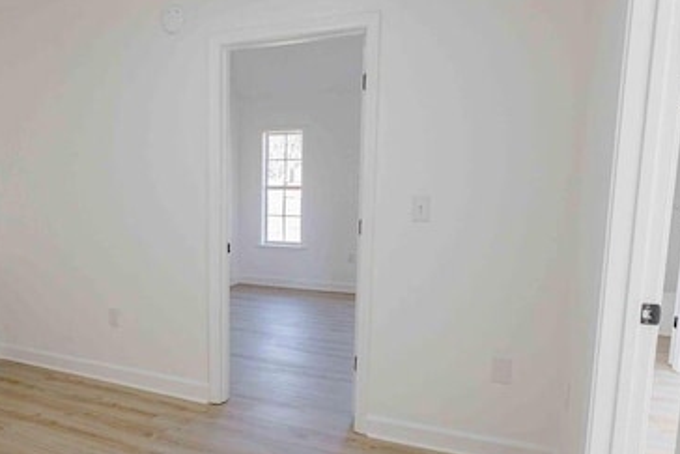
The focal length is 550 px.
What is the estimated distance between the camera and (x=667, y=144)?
5.20ft

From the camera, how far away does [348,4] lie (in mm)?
2793

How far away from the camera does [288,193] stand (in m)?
7.26

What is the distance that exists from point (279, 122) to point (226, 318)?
14.3 feet

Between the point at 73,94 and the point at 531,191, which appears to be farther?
the point at 73,94

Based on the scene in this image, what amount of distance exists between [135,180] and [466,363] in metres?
2.15

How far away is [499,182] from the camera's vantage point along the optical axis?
2.64 meters

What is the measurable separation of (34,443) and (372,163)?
2.20 m

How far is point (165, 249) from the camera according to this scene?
319 centimetres

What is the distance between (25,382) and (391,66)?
292 centimetres

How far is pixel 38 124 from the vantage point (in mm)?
3448

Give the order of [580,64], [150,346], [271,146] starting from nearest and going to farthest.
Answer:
1. [580,64]
2. [150,346]
3. [271,146]

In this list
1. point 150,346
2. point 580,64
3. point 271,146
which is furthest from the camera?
point 271,146

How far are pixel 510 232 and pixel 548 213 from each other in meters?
0.17

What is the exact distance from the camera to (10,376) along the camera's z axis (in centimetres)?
331

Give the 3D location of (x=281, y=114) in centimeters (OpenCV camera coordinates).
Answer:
(-80, -142, 711)

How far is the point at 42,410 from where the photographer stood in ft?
9.35

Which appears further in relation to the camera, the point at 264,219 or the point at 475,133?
the point at 264,219

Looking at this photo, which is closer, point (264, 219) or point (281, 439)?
point (281, 439)

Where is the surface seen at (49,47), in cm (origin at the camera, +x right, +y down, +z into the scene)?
(-188, -115, 338)

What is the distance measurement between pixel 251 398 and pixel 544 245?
1836 millimetres

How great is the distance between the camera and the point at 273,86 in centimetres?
702

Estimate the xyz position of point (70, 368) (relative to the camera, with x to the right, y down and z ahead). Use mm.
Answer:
(-1857, 973, 3460)
